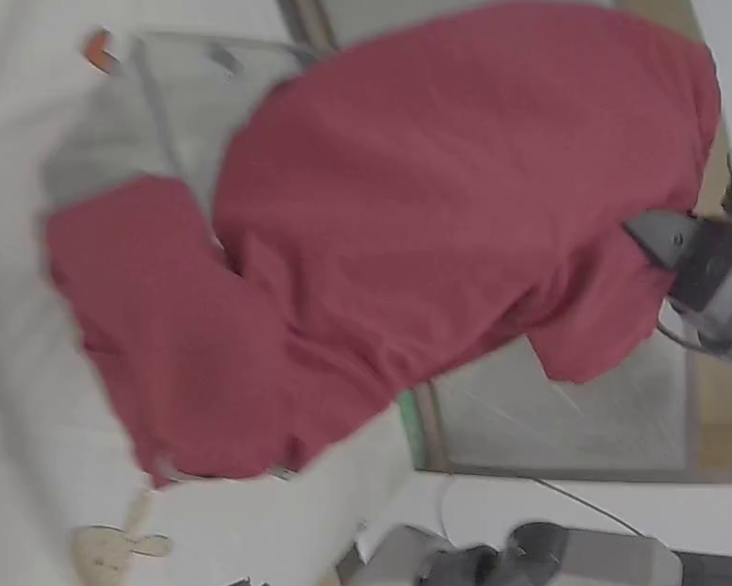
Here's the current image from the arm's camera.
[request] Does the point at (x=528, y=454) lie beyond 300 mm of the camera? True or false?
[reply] True
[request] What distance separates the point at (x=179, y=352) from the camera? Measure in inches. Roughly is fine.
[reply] Roughly 7 in
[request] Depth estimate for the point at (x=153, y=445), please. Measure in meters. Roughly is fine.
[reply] Roughly 0.17 m
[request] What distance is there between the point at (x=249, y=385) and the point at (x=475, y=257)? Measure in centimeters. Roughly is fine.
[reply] Roughly 10 cm
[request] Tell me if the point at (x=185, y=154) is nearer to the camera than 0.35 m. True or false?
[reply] True
